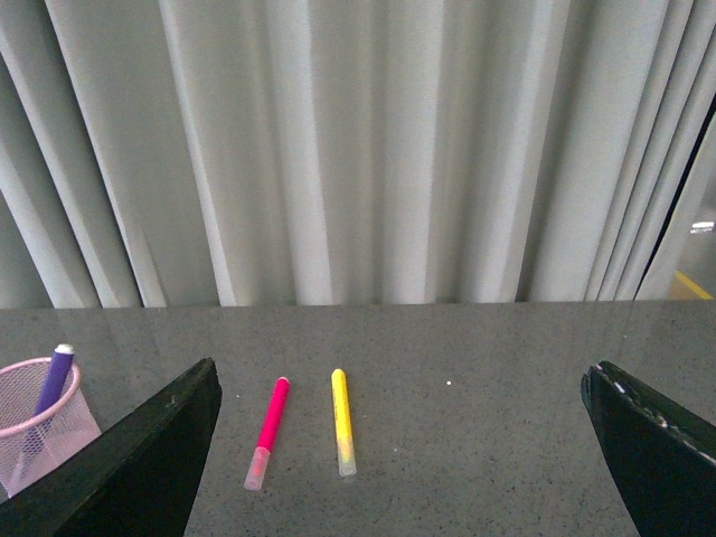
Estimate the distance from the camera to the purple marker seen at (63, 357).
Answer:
380 millimeters.
